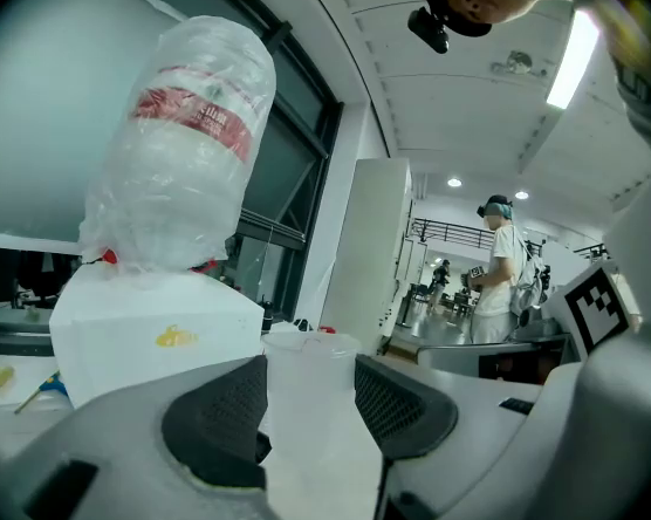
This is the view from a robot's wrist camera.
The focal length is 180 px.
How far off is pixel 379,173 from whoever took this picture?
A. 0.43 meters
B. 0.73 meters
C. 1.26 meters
C
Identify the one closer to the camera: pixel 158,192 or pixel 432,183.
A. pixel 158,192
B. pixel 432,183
A
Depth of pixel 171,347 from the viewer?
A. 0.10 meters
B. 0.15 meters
B
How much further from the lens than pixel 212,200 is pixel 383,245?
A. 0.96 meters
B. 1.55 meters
A
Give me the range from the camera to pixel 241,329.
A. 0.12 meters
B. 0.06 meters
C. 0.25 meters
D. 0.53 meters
C
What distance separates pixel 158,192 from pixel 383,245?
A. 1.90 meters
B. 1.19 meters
B
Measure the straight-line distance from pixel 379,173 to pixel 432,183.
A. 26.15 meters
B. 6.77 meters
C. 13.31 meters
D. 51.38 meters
B
